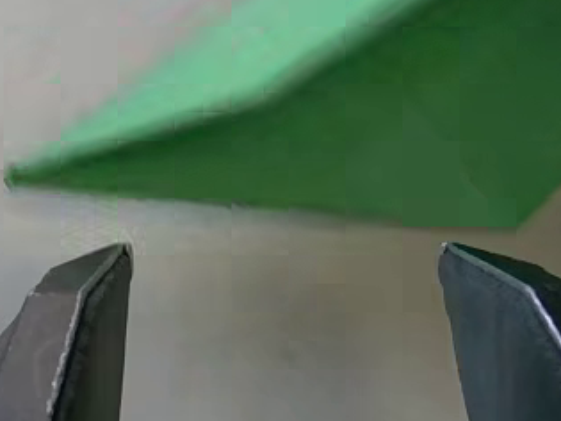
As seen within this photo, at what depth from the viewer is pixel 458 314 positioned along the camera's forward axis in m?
0.098

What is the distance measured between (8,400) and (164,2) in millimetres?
119

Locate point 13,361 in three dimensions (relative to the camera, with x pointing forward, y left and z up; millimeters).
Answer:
(66, 26, -15)

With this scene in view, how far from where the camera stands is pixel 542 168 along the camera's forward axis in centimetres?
14.0

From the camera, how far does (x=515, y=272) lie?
0.086 m

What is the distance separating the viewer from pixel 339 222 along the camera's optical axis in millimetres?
128

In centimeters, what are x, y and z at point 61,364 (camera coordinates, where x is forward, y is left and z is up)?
(6.5, 2.1, -1.5)

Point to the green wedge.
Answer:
(412, 82)

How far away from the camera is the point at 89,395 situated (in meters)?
0.069

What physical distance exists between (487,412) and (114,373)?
0.046 metres

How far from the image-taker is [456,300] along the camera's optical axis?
9.9cm

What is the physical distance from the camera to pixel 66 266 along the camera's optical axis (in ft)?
0.271

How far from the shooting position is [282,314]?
11.7 cm
